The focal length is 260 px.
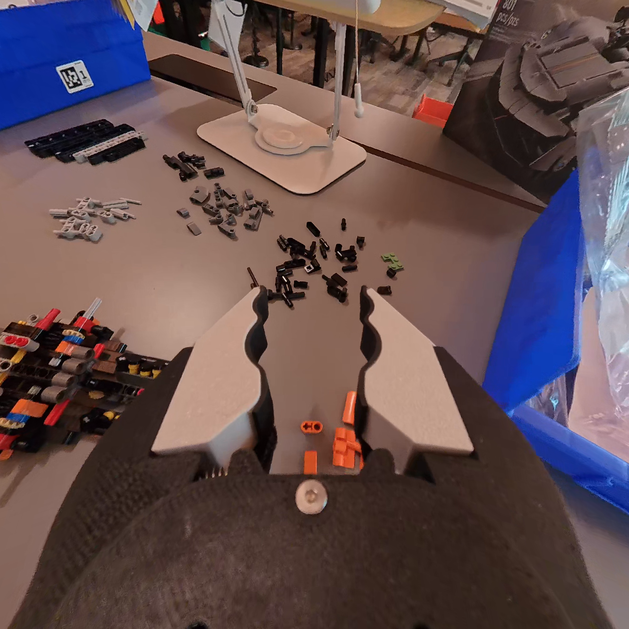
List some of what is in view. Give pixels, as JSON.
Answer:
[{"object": "part-built multicoloured assembly", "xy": [58, 371]}]

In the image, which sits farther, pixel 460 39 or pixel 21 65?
pixel 460 39

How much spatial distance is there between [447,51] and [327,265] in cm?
484.7

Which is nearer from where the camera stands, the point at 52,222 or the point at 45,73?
the point at 52,222

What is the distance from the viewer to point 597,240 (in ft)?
0.52

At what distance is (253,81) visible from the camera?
521mm

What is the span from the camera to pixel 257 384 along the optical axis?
77mm

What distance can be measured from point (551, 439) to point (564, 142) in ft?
1.32

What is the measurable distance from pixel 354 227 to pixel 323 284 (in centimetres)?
9.9

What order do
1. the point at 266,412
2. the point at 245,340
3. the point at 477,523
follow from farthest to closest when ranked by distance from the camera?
the point at 245,340 > the point at 266,412 > the point at 477,523

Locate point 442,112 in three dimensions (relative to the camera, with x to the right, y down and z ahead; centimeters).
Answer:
(90.1, -142.1, 185.3)

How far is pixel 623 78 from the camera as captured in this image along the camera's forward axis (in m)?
0.29

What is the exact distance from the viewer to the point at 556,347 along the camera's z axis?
14.7cm

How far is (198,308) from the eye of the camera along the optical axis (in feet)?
0.79

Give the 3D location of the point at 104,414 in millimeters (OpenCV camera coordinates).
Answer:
(-128, 61, 160)

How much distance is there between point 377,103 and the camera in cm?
240.9

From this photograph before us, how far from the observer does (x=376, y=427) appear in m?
0.07

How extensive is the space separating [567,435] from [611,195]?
0.14 meters
